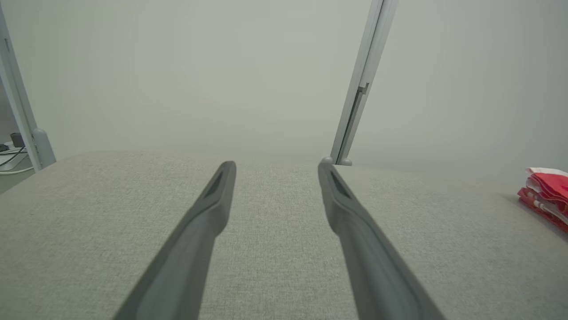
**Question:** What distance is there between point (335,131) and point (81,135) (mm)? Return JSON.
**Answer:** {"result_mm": 833}

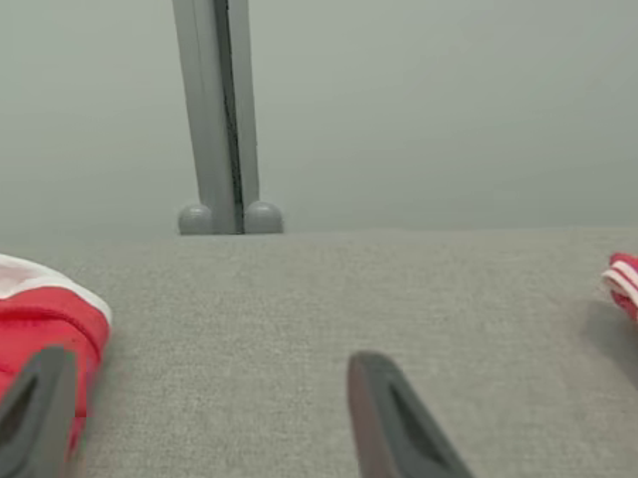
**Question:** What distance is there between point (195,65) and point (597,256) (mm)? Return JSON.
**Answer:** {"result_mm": 406}

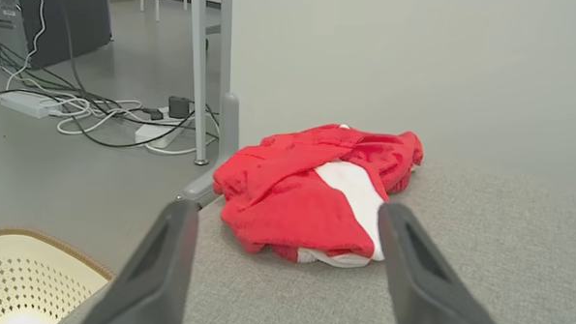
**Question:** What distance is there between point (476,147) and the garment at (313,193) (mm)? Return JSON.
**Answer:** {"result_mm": 548}

